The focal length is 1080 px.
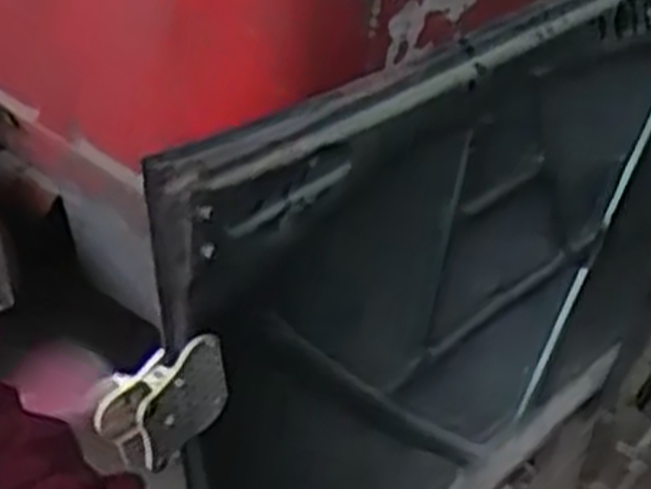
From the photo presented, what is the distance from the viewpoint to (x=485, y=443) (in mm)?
1714

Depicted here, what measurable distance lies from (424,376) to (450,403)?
113 millimetres

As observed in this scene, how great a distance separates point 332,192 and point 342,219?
1.99 inches

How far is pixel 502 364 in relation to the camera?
169.7 cm

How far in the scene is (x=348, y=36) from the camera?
1157 mm

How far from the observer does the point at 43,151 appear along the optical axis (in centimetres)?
152.8

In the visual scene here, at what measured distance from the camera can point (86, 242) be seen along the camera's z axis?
1.58 metres

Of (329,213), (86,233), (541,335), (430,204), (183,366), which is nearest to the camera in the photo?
(183,366)

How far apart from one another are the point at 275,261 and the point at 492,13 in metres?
0.43

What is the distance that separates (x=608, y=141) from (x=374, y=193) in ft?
1.80

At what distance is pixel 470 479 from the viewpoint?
1695 mm

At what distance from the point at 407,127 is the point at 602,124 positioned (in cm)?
49.5

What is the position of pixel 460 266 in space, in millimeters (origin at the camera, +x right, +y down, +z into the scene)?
(194, 32, 1530)

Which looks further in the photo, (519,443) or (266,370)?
(519,443)

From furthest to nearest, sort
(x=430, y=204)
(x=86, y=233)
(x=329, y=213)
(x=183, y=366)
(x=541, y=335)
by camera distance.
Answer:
(x=541, y=335)
(x=86, y=233)
(x=430, y=204)
(x=329, y=213)
(x=183, y=366)

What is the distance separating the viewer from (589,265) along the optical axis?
1.79 metres

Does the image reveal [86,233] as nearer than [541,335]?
Yes

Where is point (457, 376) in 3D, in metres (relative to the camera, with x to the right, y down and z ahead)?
(0.201, 0.199, 1.614)

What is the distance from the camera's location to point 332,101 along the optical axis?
46.29 inches

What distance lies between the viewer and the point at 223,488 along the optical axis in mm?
1217

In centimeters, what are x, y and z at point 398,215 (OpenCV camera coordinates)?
(9.1, -3.6, 132.3)

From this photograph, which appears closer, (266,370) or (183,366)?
(183,366)

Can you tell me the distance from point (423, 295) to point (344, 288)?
0.21m
